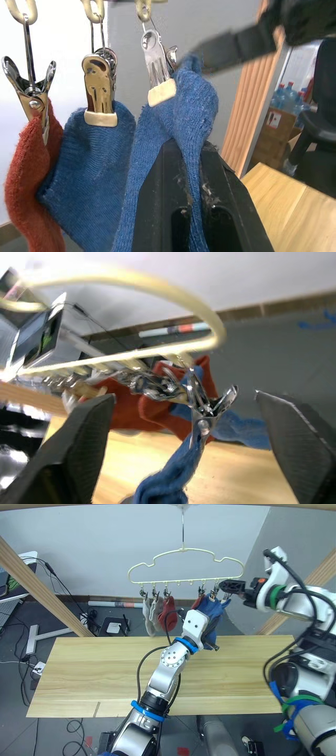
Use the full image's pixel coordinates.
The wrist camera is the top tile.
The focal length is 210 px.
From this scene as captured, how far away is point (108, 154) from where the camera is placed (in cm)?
15.0

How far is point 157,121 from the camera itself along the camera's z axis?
0.356ft

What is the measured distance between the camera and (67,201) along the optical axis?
0.130 m

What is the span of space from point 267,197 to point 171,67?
365 millimetres

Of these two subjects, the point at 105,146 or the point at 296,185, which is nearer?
the point at 105,146

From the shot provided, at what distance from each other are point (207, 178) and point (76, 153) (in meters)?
0.110

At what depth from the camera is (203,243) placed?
63mm

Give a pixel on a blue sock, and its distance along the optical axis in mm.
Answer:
(87, 168), 142 mm

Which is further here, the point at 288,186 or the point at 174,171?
the point at 288,186

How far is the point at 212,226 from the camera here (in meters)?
0.061

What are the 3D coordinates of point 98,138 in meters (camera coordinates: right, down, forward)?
(-0.050, 0.011, 0.151)

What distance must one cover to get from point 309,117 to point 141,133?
96.7cm

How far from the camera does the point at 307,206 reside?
0.371 m

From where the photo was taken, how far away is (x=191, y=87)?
87 mm

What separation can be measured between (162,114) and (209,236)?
0.060m

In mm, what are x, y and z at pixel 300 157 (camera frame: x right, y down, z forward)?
(603, 152, 922)

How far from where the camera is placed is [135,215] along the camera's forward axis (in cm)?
6.0

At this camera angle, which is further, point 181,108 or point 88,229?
point 88,229
